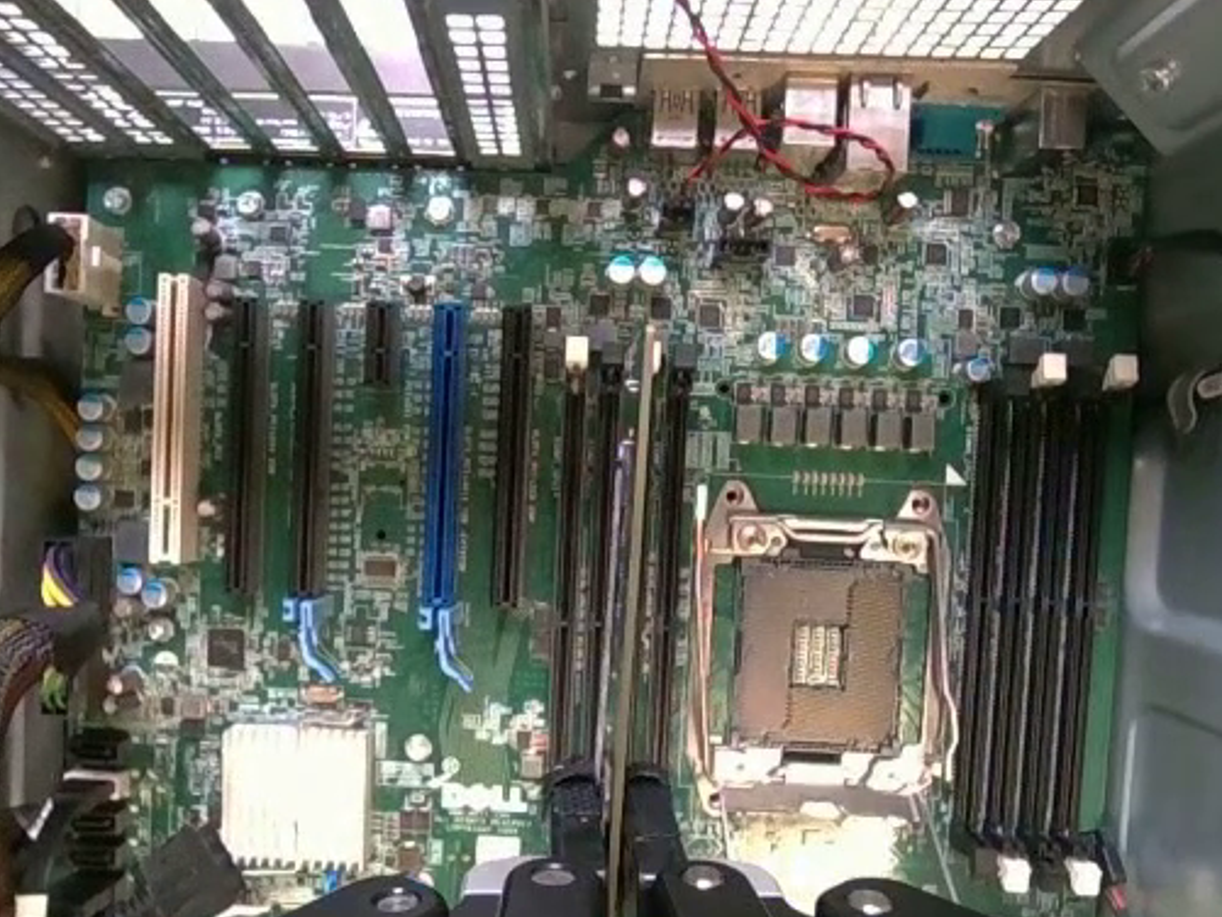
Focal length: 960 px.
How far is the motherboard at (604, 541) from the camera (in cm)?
29.1
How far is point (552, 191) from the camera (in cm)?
29.0
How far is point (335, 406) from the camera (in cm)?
29.5
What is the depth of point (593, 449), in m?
0.289
